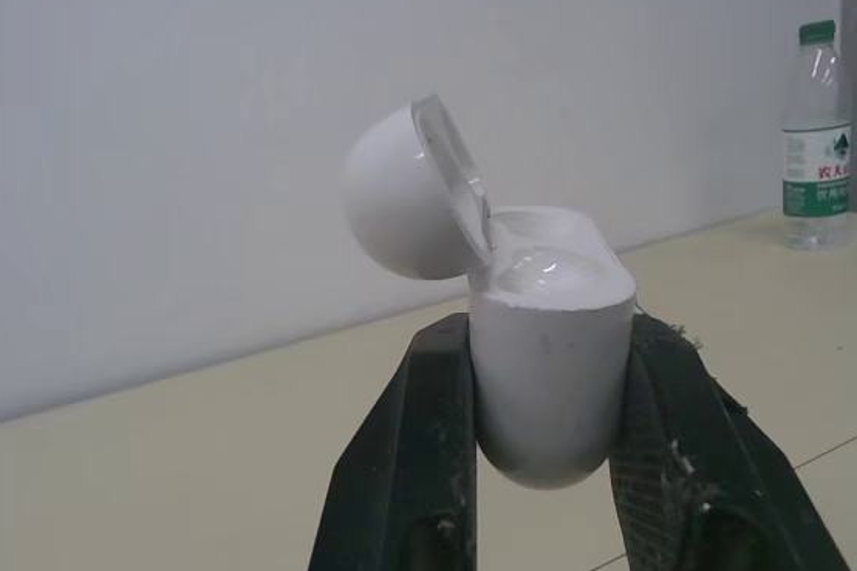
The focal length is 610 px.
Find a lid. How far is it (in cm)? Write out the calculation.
Location: (416, 209)
Opposite edges: (381, 121), (446, 277)
Size in pixels = √((446 - 381)² + (277 - 121)²) = 169 px
Actual size ≈ 2.0 cm
Distance from the camera = focal length · actual size / size in pixels = 610 · 2.0 / 169 = 7.2 cm
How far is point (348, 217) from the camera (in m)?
0.072
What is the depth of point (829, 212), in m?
0.602
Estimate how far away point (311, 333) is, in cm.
60.0
